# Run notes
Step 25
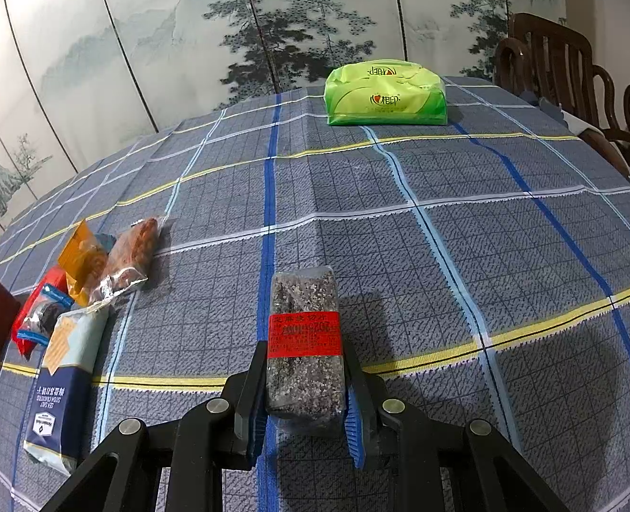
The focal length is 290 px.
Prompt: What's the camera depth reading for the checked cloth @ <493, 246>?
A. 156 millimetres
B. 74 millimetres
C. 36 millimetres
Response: A

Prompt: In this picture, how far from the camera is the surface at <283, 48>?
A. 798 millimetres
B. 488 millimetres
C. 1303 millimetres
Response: A

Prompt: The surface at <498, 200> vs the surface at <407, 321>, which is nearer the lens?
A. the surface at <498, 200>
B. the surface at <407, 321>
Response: B

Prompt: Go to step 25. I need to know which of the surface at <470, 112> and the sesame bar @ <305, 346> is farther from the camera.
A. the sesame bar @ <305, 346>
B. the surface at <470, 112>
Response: B

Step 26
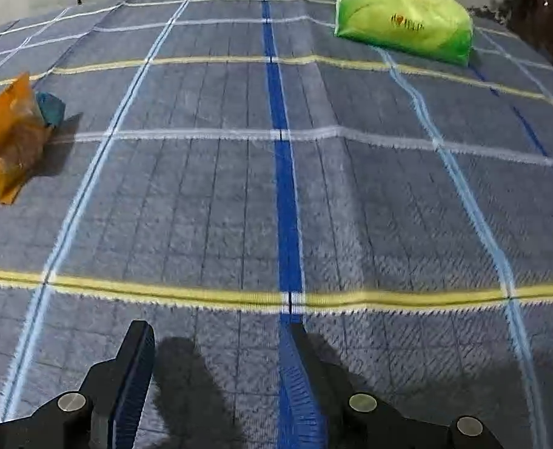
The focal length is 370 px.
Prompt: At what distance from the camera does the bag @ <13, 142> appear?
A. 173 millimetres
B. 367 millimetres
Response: A

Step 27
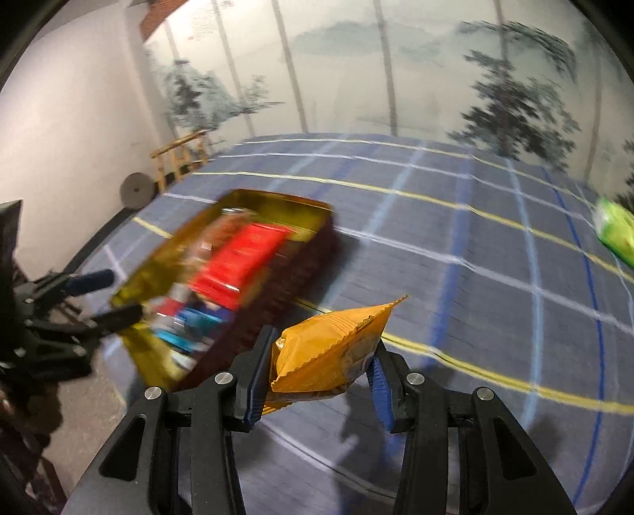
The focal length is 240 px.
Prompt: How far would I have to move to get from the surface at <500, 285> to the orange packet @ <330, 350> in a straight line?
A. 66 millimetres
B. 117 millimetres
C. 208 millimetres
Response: C

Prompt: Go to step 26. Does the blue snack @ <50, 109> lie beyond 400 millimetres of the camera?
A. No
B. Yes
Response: A

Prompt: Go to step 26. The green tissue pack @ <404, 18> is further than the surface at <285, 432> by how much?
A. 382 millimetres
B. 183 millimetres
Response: B

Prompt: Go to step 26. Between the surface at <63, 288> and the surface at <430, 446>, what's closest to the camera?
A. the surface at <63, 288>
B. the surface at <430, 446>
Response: B

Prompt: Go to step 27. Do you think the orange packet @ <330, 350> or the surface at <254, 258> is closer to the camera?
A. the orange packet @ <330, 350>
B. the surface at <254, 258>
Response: A

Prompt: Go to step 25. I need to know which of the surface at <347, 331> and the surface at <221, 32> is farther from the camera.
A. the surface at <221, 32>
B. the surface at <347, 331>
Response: A

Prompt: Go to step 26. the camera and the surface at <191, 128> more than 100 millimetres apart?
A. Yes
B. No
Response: A

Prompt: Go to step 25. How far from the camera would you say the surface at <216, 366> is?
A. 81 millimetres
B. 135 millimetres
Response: B

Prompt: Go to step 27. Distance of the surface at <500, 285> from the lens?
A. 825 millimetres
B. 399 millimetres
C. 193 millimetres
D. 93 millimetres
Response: C

